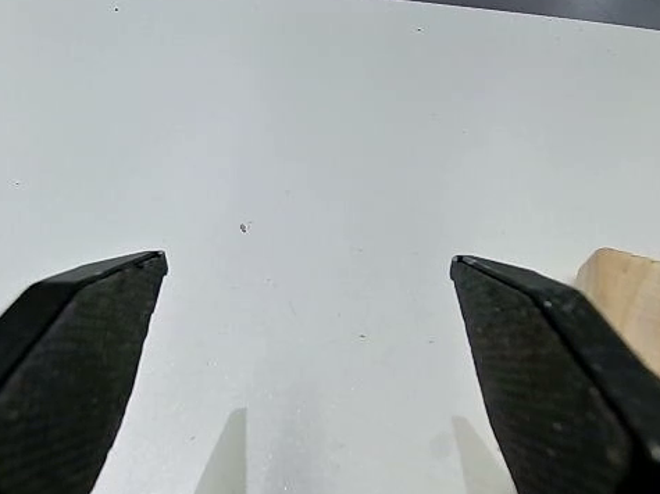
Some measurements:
What distance is pixel (406, 27) from the camera at (centimeters)? Answer in JSON. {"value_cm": 35.0}
Which is the far one, pixel (487, 133) or pixel (196, 40)? Answer in JSON. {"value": "pixel (196, 40)"}
What's the distance to pixel (473, 95) from the camera position (centimeters)? Answer in JSON. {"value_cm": 28.1}
Estimate, in the real 3D scene, the distance from pixel (54, 39) to pixel (196, 40). In centimeters, please. Answer in JSON. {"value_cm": 9.8}
How far back from the lens is pixel (274, 56) (centimeters)? Answer in JSON. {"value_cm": 29.9}
does pixel (174, 38) exceed 23 cm in distance from the camera
Answer in JSON. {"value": true}
What's the camera's distance to pixel (54, 39) (centimeters)? Answer in JSON. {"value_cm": 29.2}
